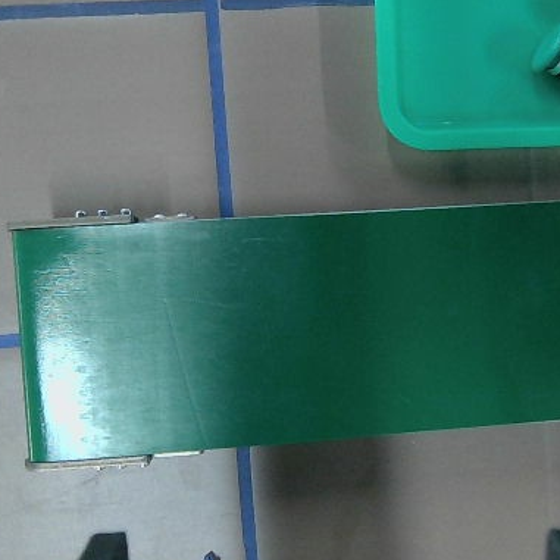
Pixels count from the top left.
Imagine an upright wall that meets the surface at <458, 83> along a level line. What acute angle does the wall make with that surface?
About 89°
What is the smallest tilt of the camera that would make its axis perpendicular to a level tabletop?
About 4°
